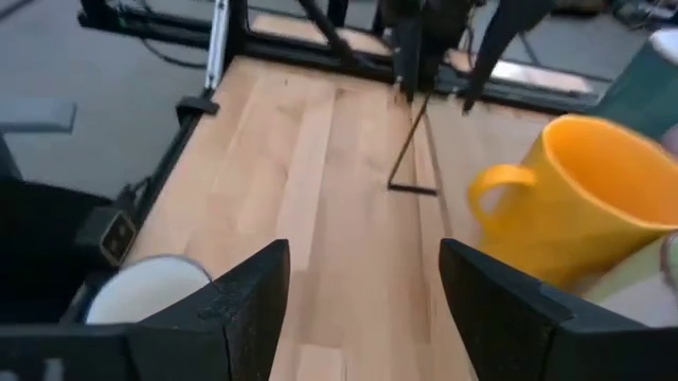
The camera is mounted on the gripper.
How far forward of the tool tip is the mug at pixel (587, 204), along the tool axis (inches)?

About 2.8 inches, forward only.

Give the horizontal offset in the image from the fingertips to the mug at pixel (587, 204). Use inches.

It comes to 4.8 inches right.

